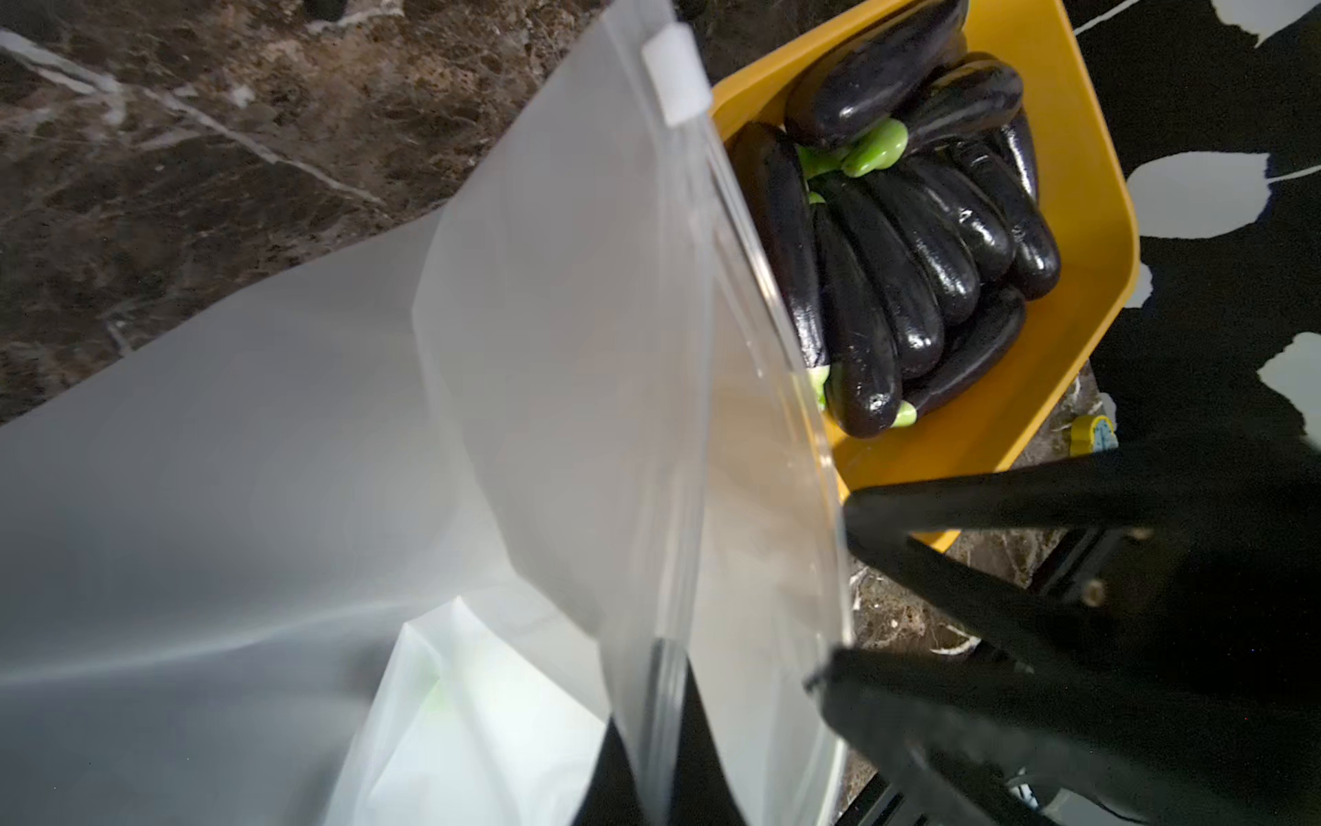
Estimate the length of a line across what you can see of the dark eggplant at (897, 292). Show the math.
True span ≈ 13.0 cm
Edges: (841, 173), (932, 367)
Apparent span = √((932 - 841)² + (367 - 173)²) = 214 px
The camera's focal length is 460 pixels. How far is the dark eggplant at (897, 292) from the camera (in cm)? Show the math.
Depth = focal length × true span / apparent span = 460 × 13.0 / 214 = 27.9 cm
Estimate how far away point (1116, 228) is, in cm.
35.5
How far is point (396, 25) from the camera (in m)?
0.222
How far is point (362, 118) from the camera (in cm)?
21.5
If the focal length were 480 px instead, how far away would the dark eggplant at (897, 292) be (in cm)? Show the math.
Depth = focal length × true span / apparent span = 480 × 13.0 / 214 = 29.2 cm
